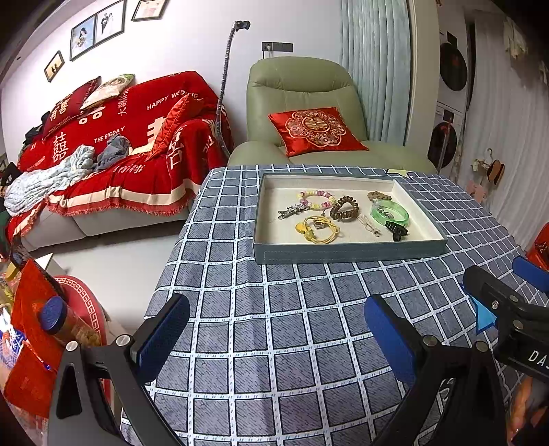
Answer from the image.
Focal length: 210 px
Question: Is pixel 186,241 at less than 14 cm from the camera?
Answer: no

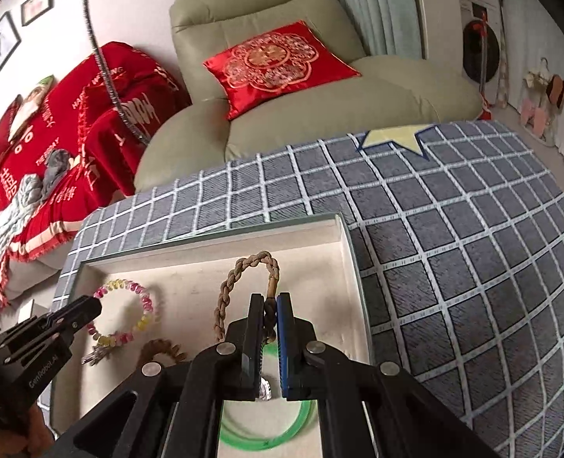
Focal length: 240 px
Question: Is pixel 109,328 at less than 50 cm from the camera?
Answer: yes

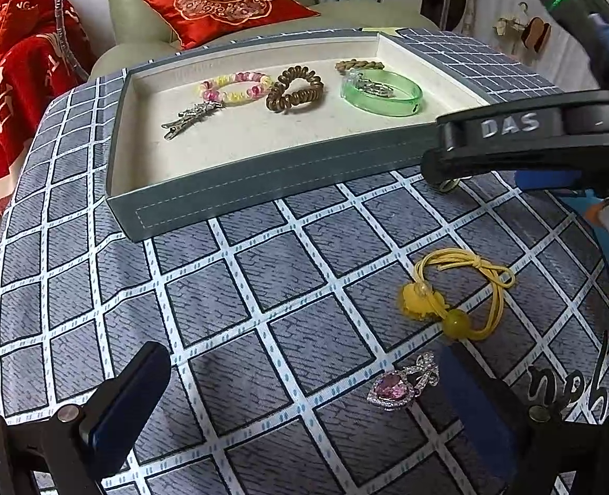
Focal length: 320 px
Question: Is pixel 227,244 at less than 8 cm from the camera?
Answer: no

